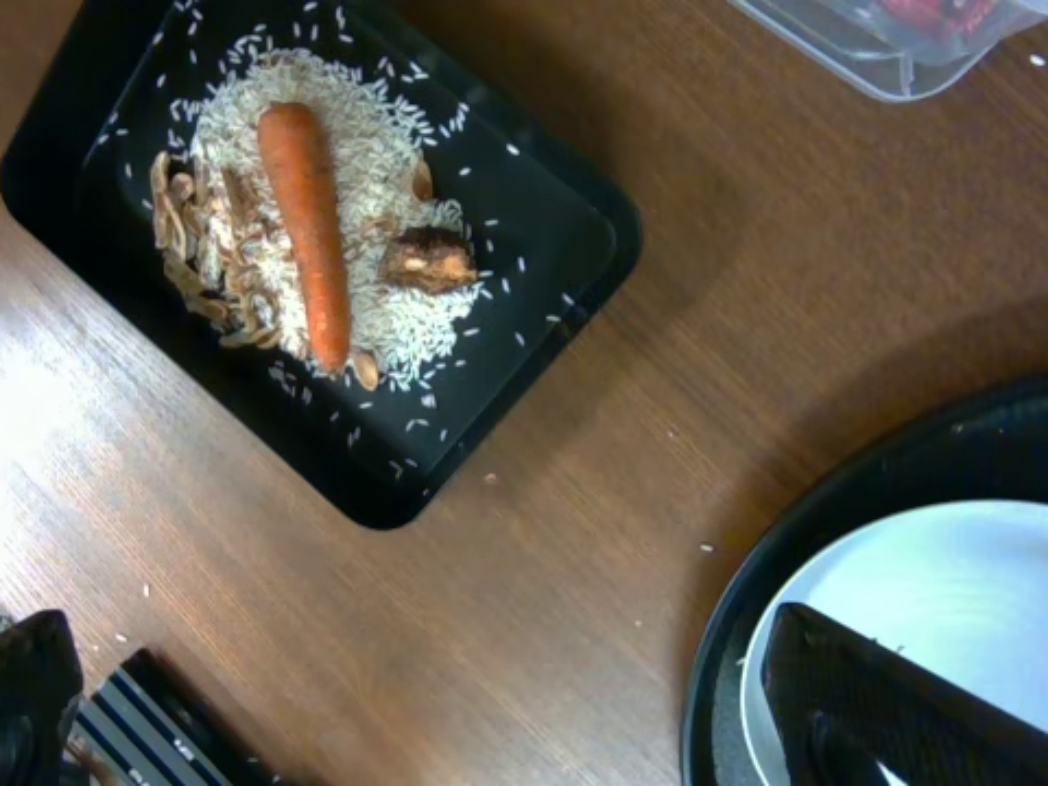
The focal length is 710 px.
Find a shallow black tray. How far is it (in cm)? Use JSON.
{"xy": [99, 127], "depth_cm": 37.2}
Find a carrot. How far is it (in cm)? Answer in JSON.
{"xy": [291, 138], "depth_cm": 31.8}
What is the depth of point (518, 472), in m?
0.351
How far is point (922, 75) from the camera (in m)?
0.279
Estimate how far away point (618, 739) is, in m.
0.361
